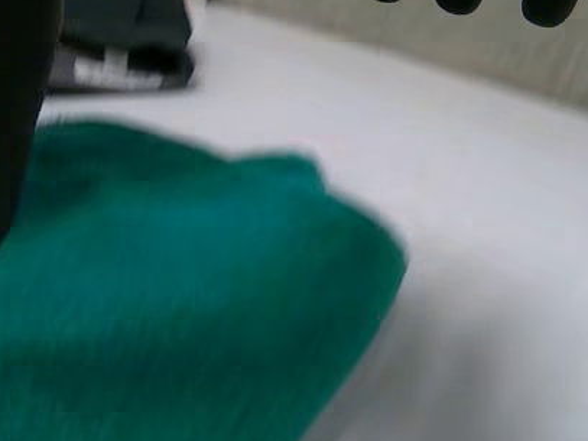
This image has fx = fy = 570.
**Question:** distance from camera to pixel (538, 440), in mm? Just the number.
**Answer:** 202

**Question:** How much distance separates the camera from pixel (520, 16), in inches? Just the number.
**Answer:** 24.4

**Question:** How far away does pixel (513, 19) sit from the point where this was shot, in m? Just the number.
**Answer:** 0.626

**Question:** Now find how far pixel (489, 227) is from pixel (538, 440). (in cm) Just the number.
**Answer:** 15.4

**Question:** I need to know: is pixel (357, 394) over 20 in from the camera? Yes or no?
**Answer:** no

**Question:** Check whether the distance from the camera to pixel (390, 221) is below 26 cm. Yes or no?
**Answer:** no

